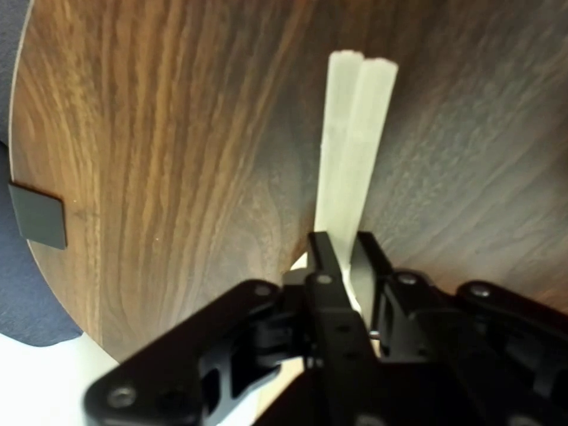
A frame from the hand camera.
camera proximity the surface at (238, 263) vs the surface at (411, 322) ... the surface at (411, 322)
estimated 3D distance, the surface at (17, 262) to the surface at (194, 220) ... 47 inches
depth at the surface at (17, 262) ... 46 inches
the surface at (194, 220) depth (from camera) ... 8 inches
